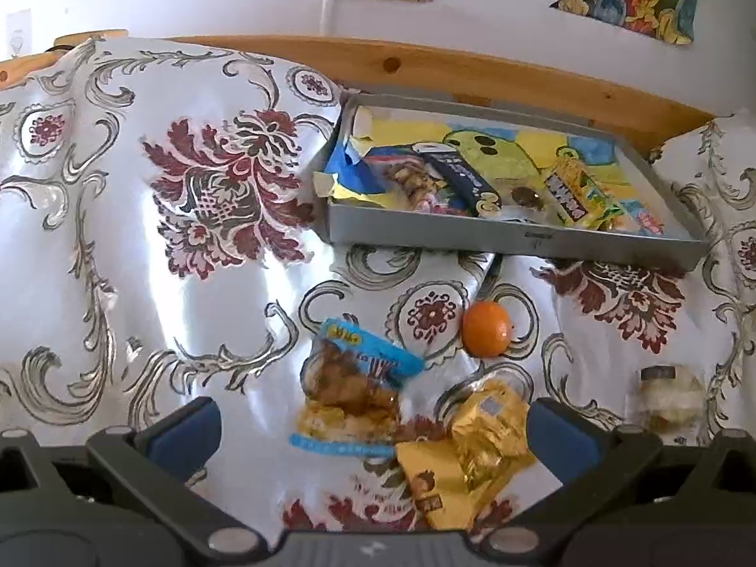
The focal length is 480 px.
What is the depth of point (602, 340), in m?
0.331
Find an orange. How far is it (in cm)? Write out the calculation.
Location: (486, 328)
Edge pixels: (486, 301), (486, 357)
Size in pixels = 357 − 301 = 56 px
Physical size ≈ 3.6 cm
Depth = focal length × physical size ÷ size in pixels = 480 × 3.6 ÷ 56 = 30.9 cm
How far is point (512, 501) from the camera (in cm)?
24.7
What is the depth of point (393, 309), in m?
0.346
